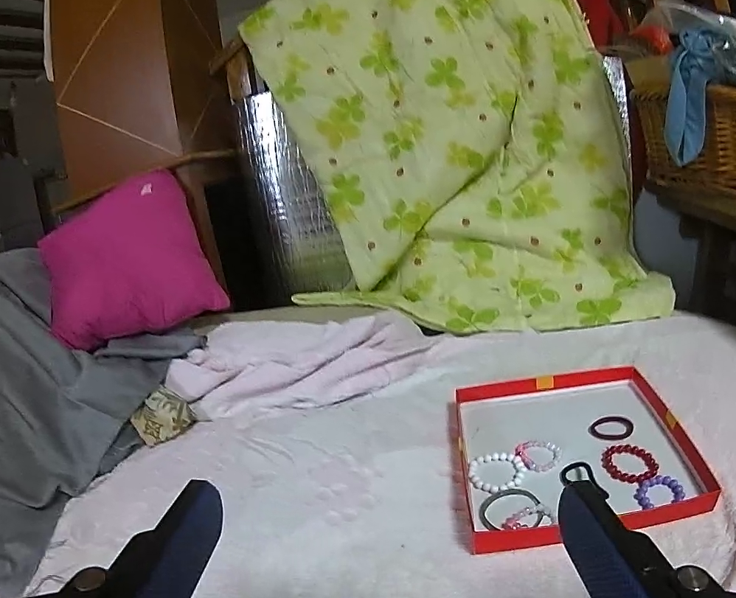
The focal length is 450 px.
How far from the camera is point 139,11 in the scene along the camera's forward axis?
0.847 m

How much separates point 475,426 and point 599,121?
0.853 meters

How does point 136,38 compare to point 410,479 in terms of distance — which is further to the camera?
point 136,38

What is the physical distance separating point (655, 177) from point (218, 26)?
4.216ft

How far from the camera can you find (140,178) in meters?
0.923

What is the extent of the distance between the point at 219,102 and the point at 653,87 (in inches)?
43.05

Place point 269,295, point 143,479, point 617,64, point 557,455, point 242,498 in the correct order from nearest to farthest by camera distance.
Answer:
point 557,455 < point 242,498 < point 143,479 < point 617,64 < point 269,295

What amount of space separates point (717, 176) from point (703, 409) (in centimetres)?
47.5

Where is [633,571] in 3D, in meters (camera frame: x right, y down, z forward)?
(0.050, 0.049, 0.062)

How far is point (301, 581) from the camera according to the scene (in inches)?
14.49

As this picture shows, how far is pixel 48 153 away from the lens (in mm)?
3525

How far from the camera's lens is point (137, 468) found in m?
0.604

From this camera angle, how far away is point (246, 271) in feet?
3.941

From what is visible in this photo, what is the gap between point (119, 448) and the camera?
64.0cm

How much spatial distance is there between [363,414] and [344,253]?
23.24 inches

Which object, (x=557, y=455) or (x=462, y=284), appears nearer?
(x=557, y=455)

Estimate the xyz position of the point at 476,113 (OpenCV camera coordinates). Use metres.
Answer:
(0.246, -0.441, 0.983)

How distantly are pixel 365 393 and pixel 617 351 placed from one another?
438 mm

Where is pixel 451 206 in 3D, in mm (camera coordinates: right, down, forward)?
(194, -220, 1043)

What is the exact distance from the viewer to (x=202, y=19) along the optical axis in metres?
1.070

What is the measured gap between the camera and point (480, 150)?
100.5 centimetres

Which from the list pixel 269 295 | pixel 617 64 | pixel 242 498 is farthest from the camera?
pixel 269 295

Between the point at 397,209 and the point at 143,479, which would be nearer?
the point at 143,479
